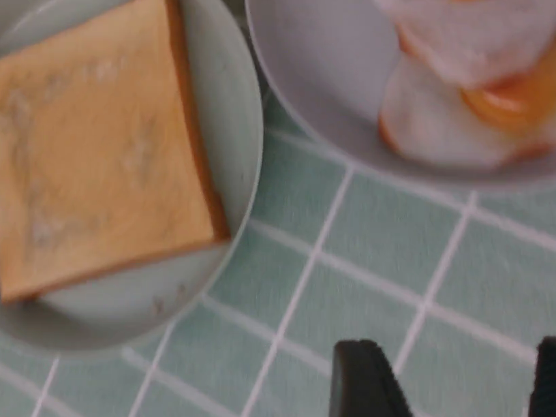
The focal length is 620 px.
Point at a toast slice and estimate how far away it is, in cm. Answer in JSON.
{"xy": [105, 199], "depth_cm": 28.0}
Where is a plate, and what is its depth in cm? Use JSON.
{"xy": [88, 318], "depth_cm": 29.9}
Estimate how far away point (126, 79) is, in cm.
28.3
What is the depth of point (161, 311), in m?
0.284
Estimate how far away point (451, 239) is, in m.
0.247
